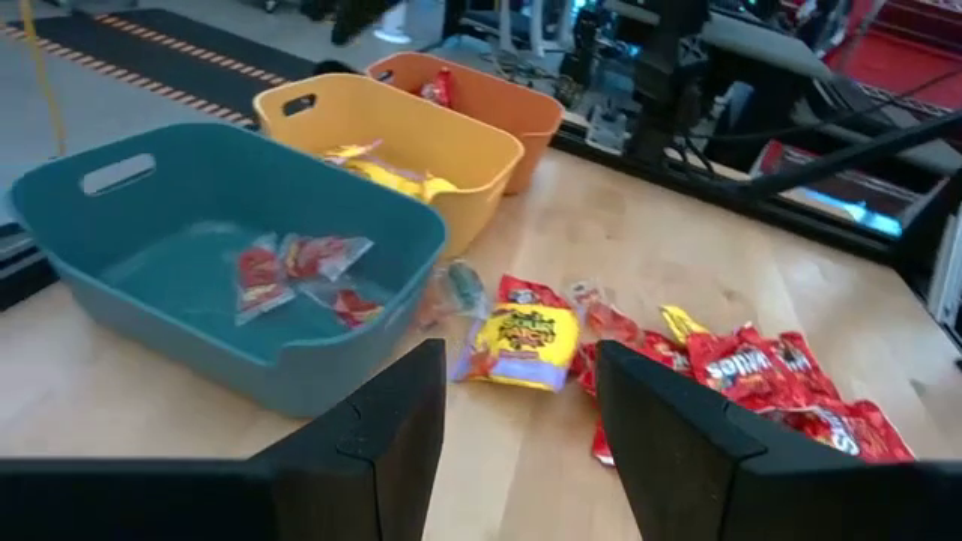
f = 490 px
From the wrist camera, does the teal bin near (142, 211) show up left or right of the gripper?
left
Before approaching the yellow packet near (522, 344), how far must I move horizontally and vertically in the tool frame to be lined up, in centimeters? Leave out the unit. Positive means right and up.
1.4, -9.8
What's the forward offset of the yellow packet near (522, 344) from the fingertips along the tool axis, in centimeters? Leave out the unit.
19.1
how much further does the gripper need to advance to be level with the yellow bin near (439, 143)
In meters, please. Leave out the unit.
0.384
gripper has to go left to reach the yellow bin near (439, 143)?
yes
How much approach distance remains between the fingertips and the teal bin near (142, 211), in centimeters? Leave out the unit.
21.3
